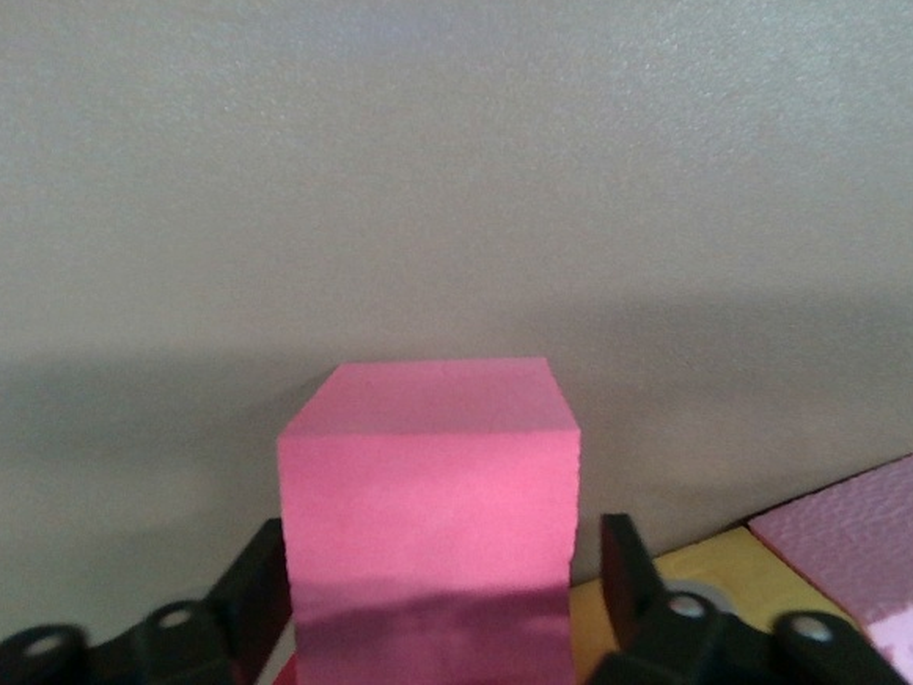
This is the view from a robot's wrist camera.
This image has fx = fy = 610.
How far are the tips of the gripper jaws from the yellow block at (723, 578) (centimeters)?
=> 7.3
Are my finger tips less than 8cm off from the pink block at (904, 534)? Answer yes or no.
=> no
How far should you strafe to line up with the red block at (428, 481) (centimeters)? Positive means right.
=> -0.2
